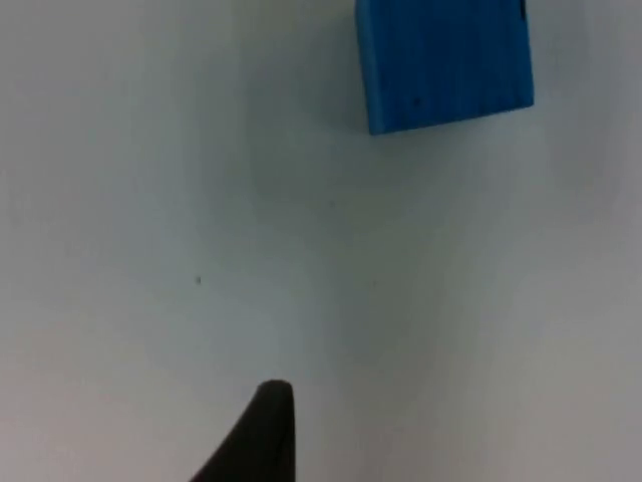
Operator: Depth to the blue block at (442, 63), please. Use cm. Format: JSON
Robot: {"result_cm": 19.4}
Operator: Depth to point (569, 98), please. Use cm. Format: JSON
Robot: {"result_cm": 24.4}
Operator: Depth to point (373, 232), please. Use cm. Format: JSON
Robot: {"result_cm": 25.2}
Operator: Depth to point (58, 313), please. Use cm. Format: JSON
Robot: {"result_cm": 25.8}
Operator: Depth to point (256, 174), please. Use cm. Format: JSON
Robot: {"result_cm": 24.9}
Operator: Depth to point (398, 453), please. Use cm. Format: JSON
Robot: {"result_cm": 26.4}
